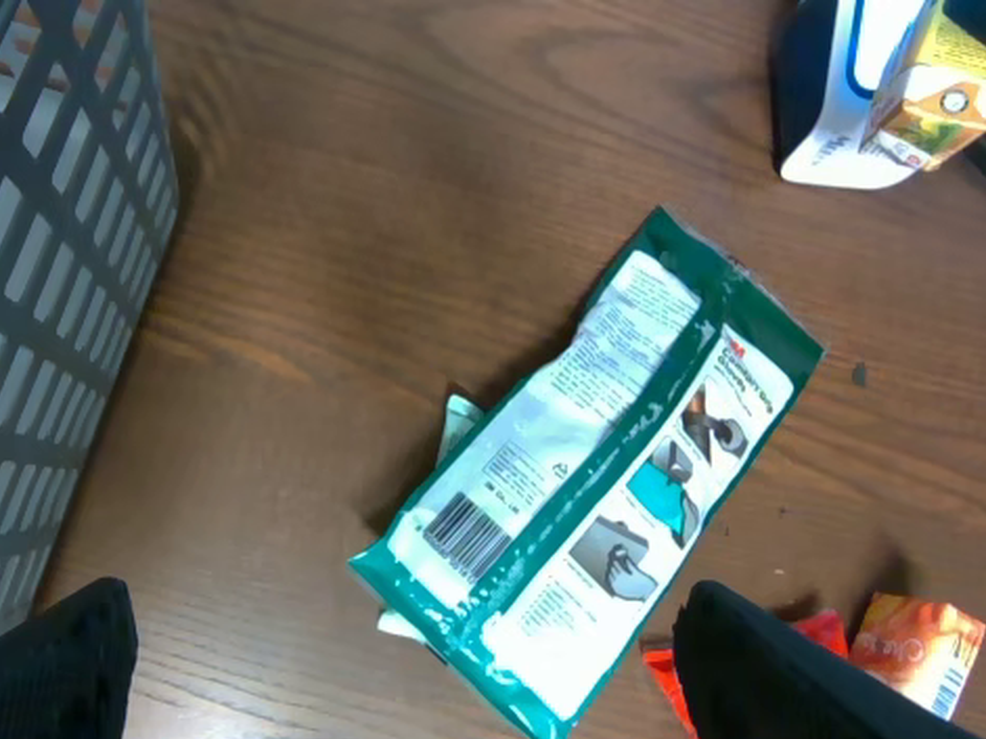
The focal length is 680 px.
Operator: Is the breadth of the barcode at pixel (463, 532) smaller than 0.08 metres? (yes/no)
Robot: yes
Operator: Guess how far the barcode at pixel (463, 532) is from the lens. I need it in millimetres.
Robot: Close to 345 millimetres.
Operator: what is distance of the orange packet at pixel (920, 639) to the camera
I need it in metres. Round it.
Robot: 0.35 metres or so.
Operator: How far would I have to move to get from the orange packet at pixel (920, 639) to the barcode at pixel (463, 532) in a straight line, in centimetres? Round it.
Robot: Looks like 24 centimetres.
